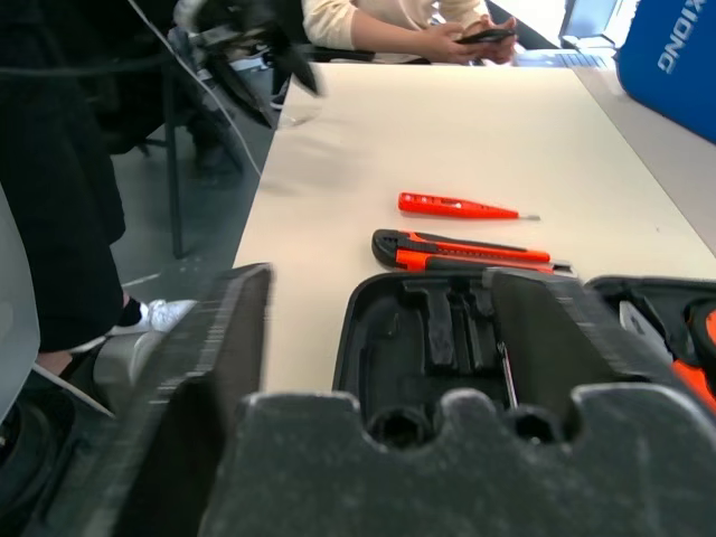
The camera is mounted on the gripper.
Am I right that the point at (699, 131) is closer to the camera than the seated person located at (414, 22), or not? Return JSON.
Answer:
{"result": true}
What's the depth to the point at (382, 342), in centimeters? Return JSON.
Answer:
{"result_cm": 28.3}
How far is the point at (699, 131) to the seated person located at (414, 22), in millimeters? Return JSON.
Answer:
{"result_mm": 629}
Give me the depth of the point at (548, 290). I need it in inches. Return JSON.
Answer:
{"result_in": 3.1}
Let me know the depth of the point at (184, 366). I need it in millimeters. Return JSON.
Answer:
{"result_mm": 64}
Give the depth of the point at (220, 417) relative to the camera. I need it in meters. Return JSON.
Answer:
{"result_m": 0.067}
